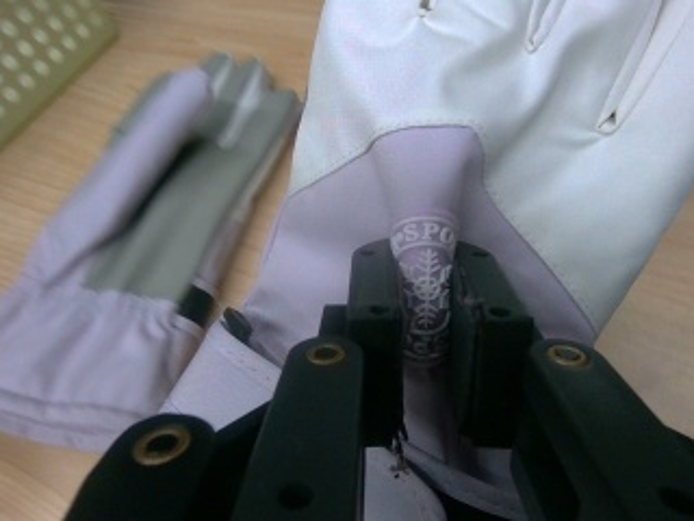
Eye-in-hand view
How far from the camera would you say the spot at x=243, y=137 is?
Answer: 276 mm
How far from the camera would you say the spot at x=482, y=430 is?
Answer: 78 mm
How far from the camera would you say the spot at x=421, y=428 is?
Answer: 94 mm
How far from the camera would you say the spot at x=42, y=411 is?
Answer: 198 mm
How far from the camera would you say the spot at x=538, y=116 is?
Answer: 125 mm
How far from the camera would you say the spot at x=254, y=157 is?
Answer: 268 mm
